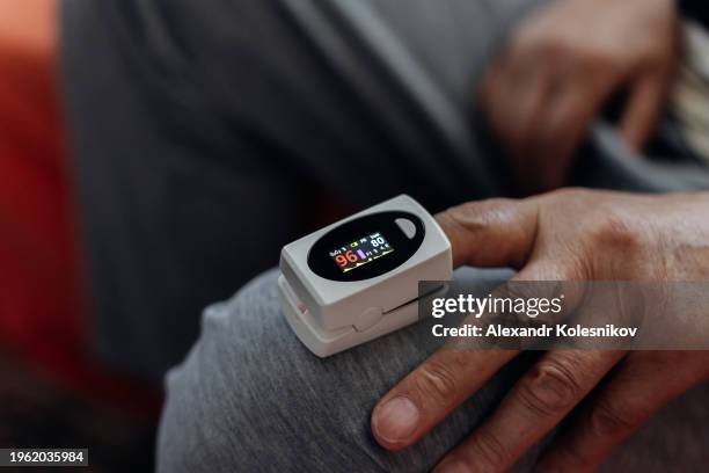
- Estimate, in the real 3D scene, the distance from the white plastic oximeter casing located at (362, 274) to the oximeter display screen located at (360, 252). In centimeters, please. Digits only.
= 1.0
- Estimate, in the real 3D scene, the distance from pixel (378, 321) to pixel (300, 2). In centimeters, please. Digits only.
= 19.5
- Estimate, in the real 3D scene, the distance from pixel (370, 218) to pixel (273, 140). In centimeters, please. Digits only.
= 15.7
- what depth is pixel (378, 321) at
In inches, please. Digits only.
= 16.0
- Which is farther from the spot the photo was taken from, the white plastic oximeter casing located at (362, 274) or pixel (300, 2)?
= pixel (300, 2)
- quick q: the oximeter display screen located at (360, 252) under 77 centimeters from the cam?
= yes
